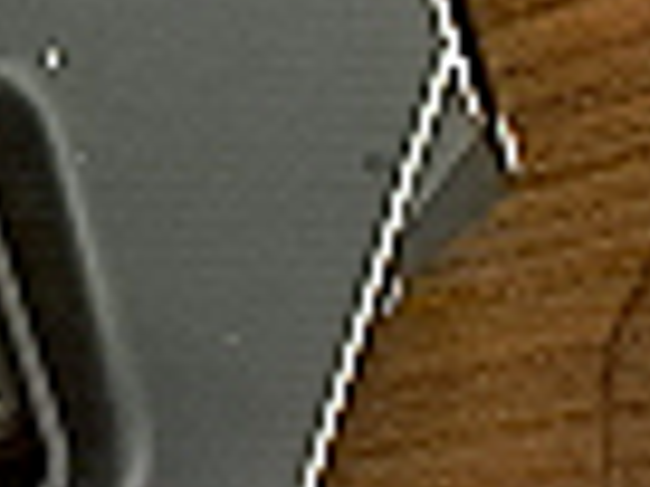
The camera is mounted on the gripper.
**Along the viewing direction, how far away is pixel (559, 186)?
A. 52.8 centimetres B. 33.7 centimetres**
A. 52.8 centimetres

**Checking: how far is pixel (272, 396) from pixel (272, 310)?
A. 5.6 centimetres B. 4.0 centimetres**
B. 4.0 centimetres

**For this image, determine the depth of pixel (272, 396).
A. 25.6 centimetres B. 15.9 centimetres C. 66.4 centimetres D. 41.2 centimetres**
D. 41.2 centimetres

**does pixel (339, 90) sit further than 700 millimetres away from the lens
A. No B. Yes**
A. No

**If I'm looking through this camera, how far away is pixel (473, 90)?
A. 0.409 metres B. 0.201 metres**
A. 0.409 metres

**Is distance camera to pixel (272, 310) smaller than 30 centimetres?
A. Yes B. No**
B. No

